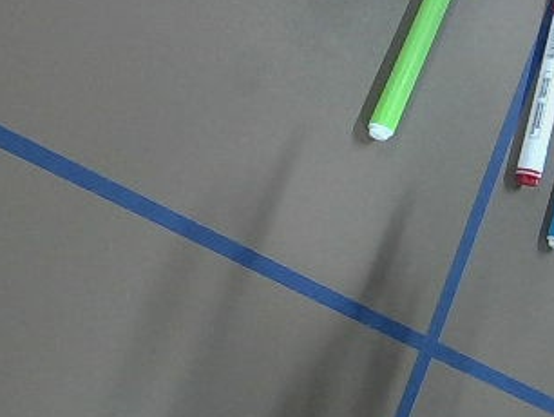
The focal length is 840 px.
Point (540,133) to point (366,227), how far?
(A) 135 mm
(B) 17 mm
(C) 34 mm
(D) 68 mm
A
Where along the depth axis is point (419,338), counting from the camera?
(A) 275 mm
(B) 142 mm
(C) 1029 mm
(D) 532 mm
D
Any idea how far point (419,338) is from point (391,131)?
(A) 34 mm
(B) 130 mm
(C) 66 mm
B
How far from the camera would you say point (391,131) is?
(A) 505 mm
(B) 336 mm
A
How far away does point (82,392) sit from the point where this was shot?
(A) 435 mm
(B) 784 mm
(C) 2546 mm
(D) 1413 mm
A
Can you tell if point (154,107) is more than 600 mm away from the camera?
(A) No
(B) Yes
A
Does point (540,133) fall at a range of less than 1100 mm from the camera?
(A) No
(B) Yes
B
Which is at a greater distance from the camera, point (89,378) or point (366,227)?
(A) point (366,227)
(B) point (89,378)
A
